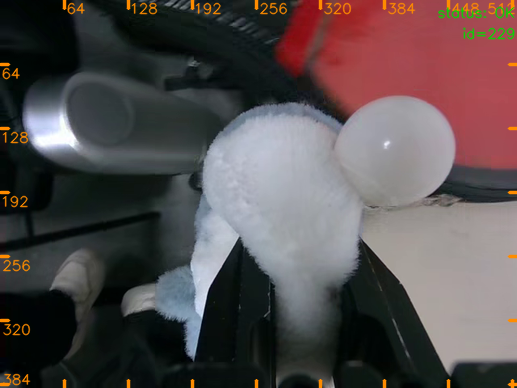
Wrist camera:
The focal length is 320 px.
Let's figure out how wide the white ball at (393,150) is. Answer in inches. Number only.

0.9

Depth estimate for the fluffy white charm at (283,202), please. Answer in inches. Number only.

2.6

